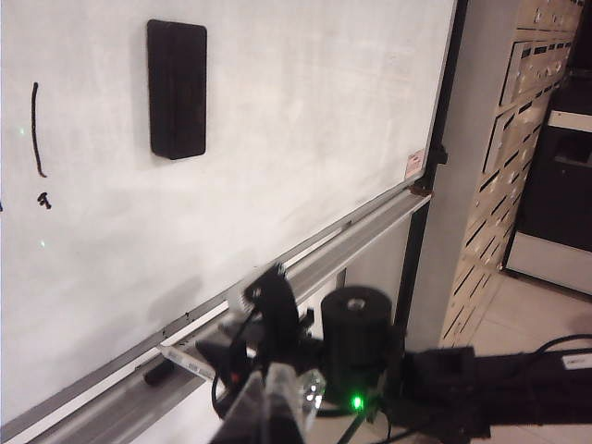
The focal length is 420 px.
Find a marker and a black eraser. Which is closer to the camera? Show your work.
Marker: at (185, 364), depth ≈ 49.4 cm
Black eraser: at (177, 89), depth ≈ 39.3 cm
Comparison: 39.3 < 49.4
Closer: black eraser
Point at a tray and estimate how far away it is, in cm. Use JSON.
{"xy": [351, 245], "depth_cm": 80.8}
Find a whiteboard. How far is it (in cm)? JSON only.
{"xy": [304, 112], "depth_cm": 61.3}
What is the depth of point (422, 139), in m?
1.100
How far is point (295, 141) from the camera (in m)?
0.619
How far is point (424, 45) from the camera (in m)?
0.902
